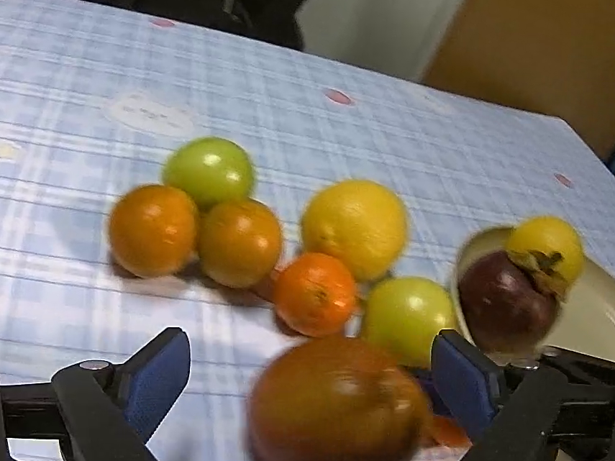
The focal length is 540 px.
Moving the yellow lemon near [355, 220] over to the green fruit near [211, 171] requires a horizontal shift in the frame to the left.
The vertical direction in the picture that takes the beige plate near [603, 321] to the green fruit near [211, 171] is up.
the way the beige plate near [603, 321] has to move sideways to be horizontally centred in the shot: left.
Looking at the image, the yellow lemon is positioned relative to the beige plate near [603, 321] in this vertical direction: up.
